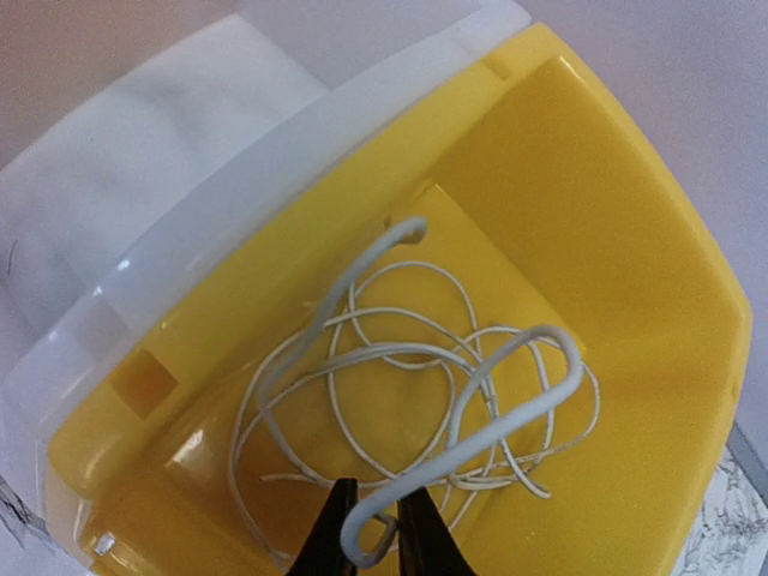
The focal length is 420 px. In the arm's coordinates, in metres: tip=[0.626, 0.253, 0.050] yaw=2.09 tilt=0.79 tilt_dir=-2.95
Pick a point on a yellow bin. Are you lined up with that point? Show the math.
Yellow bin: pixel (564, 222)
Spot straight below the gripper: (347, 475)
Error right in the image: about 0.055 m
Error up in the image: about 0.074 m
Image right, in the arm's axes = (cos(yaw), sin(yaw)) = (cos(2.09), sin(2.09)) = (-0.496, 0.868)
Image up, in the arm's axes = (-sin(yaw), cos(yaw)) = (-0.868, -0.496)
Move = error right * image right + error up * image up = 0.055 * (-0.496, 0.868) + 0.074 * (-0.868, -0.496) = (-0.092, 0.011) m
Target = tip + move = (0.626, 0.253) + (-0.092, 0.011) = (0.534, 0.264) m
Distance to move = sqrt((-0.092)^2 + 0.011^2) = 0.093 m
Lined up (within 0.02 m)? 0.093 >= 0.02, so no
